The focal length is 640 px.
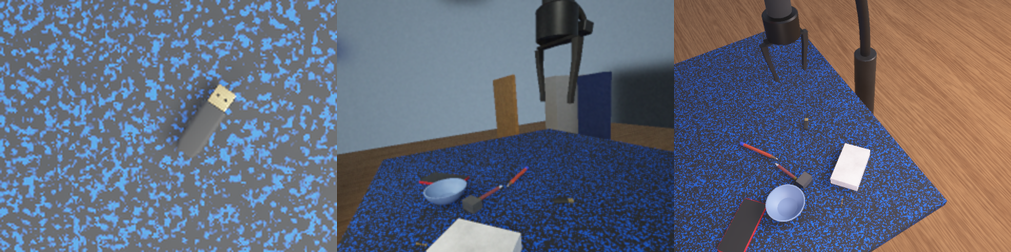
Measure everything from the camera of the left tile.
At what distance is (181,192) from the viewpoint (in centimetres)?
38.8

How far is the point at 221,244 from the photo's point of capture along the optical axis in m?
0.392

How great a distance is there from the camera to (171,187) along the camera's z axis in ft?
1.272

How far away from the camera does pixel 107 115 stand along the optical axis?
382 millimetres

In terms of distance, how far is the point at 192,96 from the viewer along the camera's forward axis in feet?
1.236

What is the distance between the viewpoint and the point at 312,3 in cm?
36.2

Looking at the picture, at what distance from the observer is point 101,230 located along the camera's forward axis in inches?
15.59
